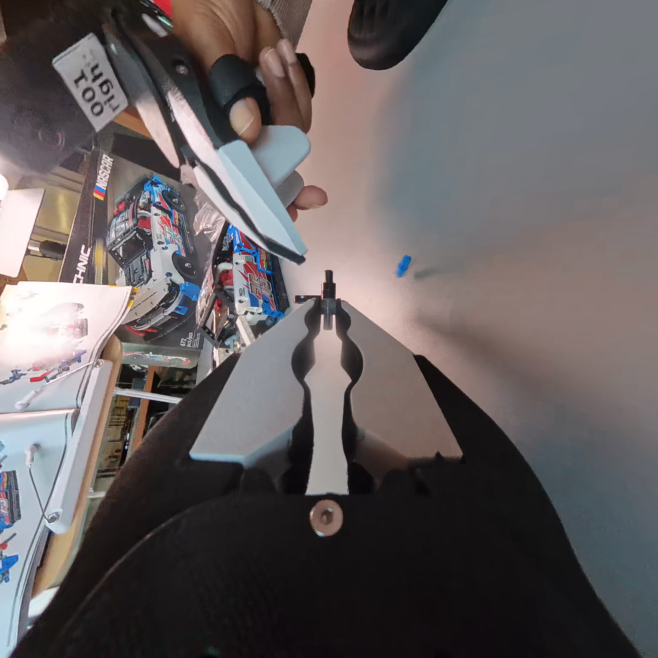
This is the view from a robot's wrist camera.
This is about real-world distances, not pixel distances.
Next, the distance between the point at (232, 323) and the point at (283, 304). Tell me briefly. Best guess: 0.059 m.
Distance of the point at (356, 199) relative to the point at (191, 166)? Tell me briefly. 0.121 m or so.
How far does the camera sit from the point at (356, 199)? Tell me briefly. About 0.221 m.
Judging from the image, how far is the point at (313, 393) from the point at (333, 161)? Tell me briefly. approx 0.217 m
I'm trying to tell which is farther from the camera, the point at (191, 166) or the point at (283, 304). Answer in a sentence. The more distant is the point at (283, 304).
What's the depth of the point at (390, 205) in this frame? Tell me briefly. Roughly 0.186 m from the viewpoint.
